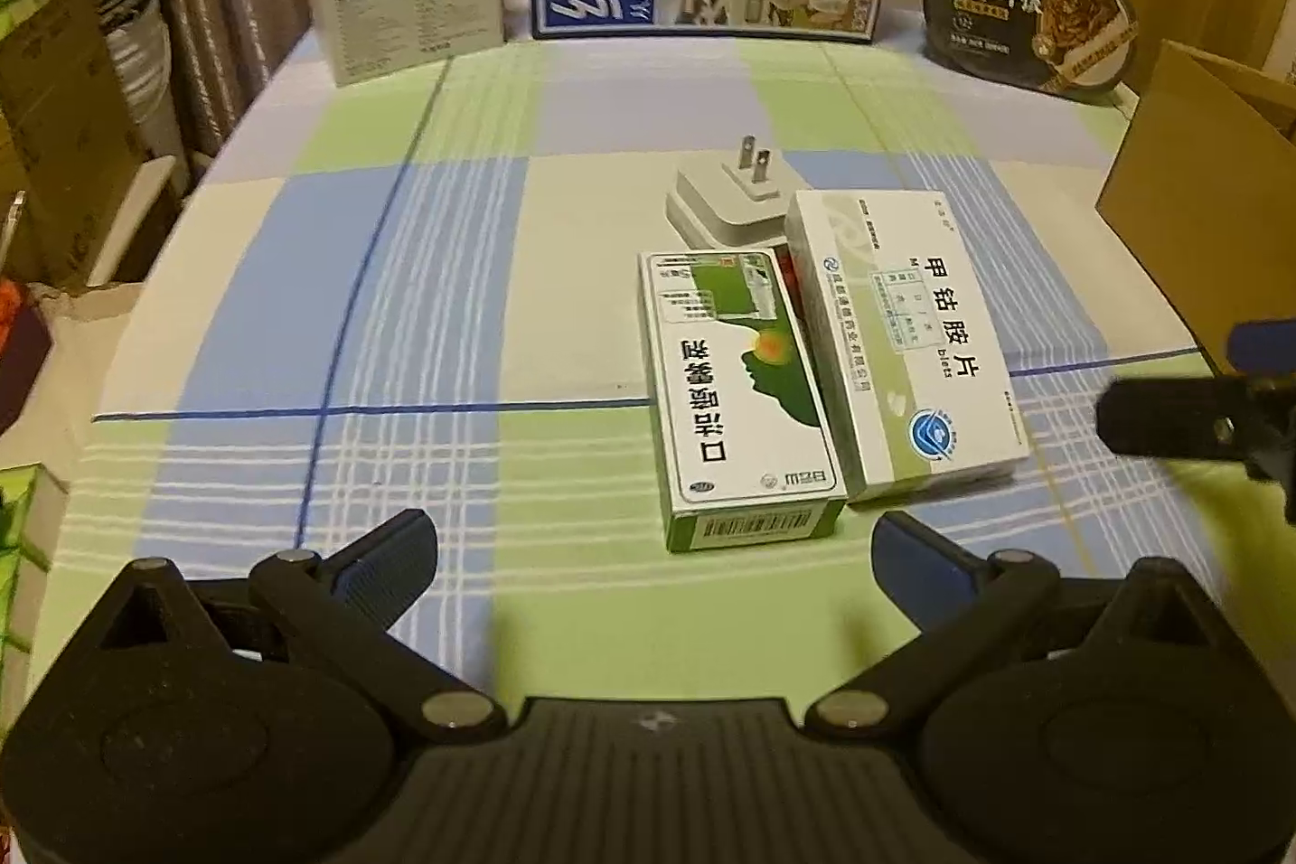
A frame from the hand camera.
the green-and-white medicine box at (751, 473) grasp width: 2.1 in
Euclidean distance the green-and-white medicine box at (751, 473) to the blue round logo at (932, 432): 2.7 in
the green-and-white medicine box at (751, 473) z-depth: 8.0 in
